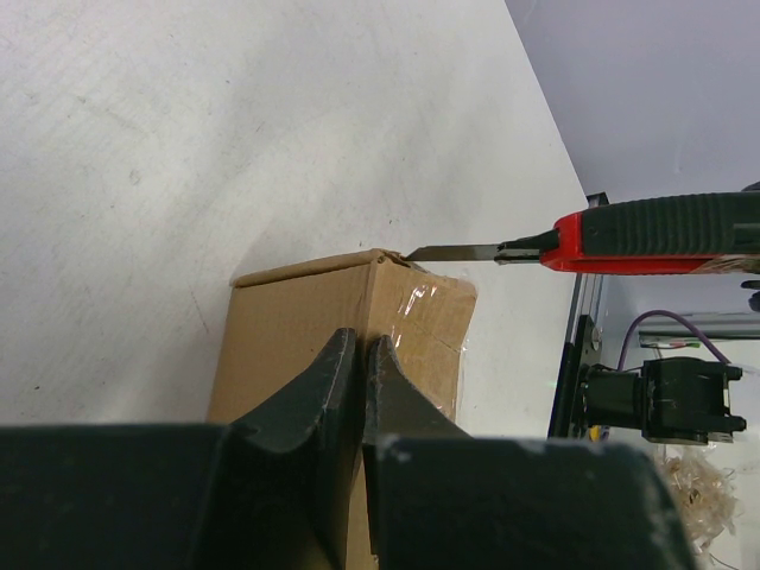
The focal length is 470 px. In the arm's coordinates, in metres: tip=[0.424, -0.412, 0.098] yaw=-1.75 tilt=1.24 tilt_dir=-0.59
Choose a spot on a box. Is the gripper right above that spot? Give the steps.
Box: pixel (286, 309)
Spot straight below the gripper: (291, 346)
Error right in the picture ≈ -0.002 m
Error up in the picture ≈ 0.014 m
Picture right, in the arm's axes = (cos(yaw), sin(yaw)) = (cos(-1.75), sin(-1.75)) = (-0.178, -0.984)
Picture up, in the arm's axes = (-sin(yaw), cos(yaw)) = (0.984, -0.178)
Move = error right * picture right + error up * picture up = -0.002 * (-0.178, -0.984) + 0.014 * (0.984, -0.178) = (0.014, -0.001) m
New position = tip + move = (0.424, -0.412) + (0.014, -0.001) = (0.438, -0.413) m
Length of the move = sqrt(0.014^2 + (-0.001)^2) = 0.014 m
Lined up (within 0.02 m)? 0.014 < 0.02, so yes
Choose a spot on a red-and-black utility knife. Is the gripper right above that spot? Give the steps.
Red-and-black utility knife: pixel (697, 232)
Spot straight below the gripper: (291, 346)
Error right in the picture ≈ 0.034 m
Error up in the picture ≈ 0.029 m
Picture right, in the arm's axes = (cos(yaw), sin(yaw)) = (cos(-1.75), sin(-1.75)) = (-0.178, -0.984)
Picture up, in the arm's axes = (-sin(yaw), cos(yaw)) = (0.984, -0.178)
Move = error right * picture right + error up * picture up = 0.034 * (-0.178, -0.984) + 0.029 * (0.984, -0.178) = (0.022, -0.039) m
New position = tip + move = (0.424, -0.412) + (0.022, -0.039) = (0.446, -0.451) m
Length of the move = sqrt(0.022^2 + (-0.039)^2) = 0.045 m
Lined up (within 0.02 m)? 0.045 >= 0.02, so no
